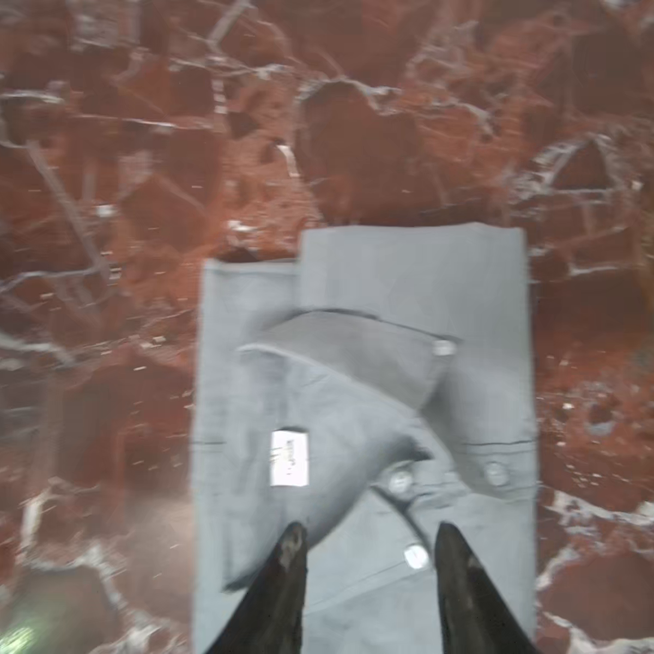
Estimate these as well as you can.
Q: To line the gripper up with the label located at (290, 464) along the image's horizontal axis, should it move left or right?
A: left
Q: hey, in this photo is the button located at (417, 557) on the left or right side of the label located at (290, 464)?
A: right
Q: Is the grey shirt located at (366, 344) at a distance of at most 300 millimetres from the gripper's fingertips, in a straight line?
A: Yes.
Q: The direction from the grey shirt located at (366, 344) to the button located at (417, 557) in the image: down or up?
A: down
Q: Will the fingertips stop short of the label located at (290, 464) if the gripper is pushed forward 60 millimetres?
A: Yes.
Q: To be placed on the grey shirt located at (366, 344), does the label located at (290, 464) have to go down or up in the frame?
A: up
